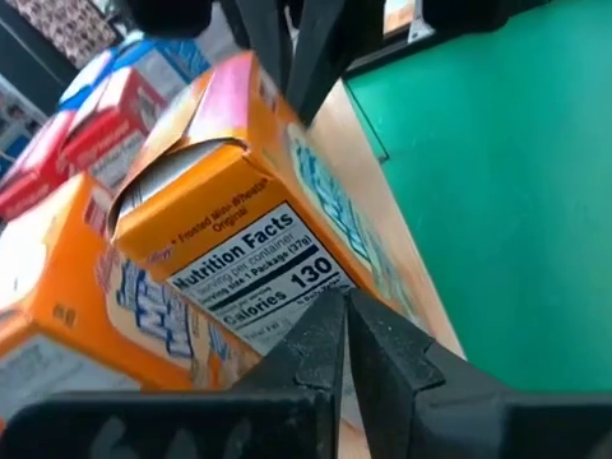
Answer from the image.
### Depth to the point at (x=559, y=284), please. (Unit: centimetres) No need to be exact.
It's about 30 centimetres away.

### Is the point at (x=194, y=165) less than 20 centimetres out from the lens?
yes

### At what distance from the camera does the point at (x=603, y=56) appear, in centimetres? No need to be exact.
41 centimetres.

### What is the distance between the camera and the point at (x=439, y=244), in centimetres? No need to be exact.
That's 38 centimetres.

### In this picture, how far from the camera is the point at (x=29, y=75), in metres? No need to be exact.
Roughly 4.80 metres.

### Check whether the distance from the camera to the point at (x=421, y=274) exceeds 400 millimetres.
no

